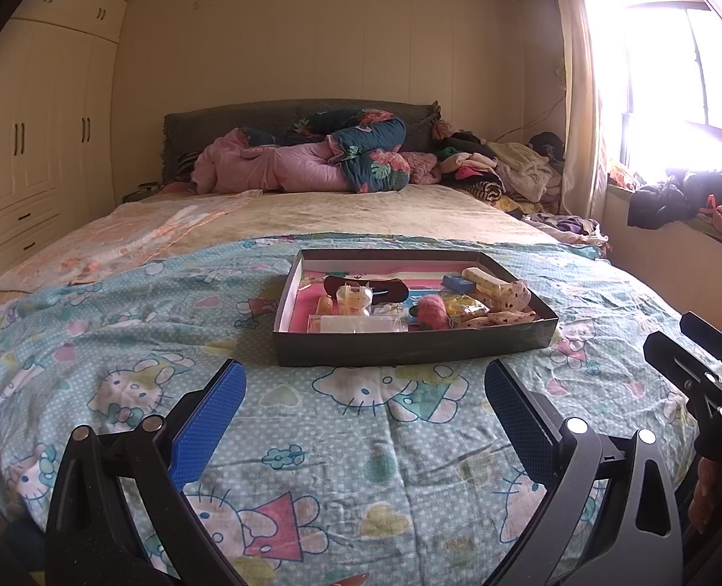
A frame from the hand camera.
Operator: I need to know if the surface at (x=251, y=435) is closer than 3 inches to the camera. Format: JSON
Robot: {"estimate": false}
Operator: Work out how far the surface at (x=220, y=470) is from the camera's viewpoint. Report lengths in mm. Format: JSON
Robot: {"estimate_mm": 159}
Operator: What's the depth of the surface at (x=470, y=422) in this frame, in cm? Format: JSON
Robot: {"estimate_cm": 21.0}
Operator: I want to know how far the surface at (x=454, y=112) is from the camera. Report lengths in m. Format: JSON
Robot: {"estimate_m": 2.080}
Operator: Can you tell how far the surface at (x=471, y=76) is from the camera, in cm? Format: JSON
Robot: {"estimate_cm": 192.9}
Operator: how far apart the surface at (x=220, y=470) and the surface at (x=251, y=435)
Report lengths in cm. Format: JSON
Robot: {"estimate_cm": 3.8}
